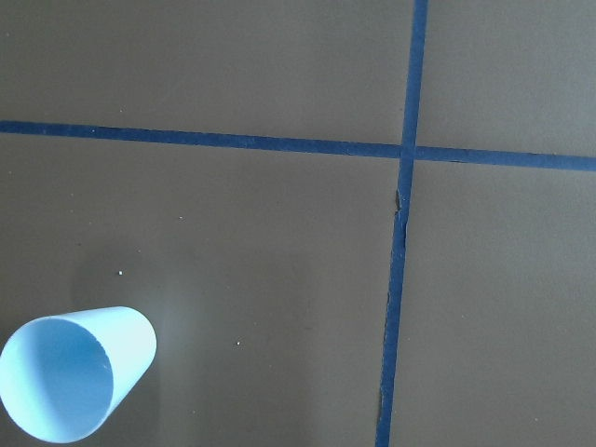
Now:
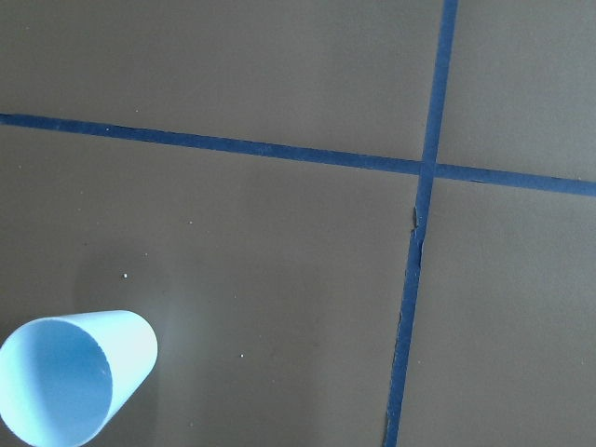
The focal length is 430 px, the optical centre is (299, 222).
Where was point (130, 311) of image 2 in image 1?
[128, 307]
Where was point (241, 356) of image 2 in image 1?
[238, 343]
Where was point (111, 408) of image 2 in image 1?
[113, 400]
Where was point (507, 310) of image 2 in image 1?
[491, 284]
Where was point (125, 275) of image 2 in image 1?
[120, 272]
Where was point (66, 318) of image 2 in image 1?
[65, 317]
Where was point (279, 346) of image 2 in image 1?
[274, 332]
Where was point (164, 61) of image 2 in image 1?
[144, 61]
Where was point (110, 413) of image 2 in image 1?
[112, 405]
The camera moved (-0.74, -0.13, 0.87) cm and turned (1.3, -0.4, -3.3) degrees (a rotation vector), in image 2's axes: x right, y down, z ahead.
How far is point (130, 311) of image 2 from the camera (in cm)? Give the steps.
Match in image 1: (128, 307)
Lens distortion: small
With the camera's turn undone = (128, 307) rotated by (-1.3, 0.4, 3.3) degrees = (126, 307)
Parallax in x = 126 - 130 = -4 px, too small to triangulate
Depth by eye ≈ 33.1 cm
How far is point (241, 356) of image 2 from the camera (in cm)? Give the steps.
Match in image 1: (238, 343)
Lens distortion: small
With the camera's turn undone = (238, 343) rotated by (-1.3, 0.4, 3.3) degrees = (233, 350)
Parallax in x = 233 - 241 = -8 px, too small to triangulate
Depth by eye ≈ 32.2 cm
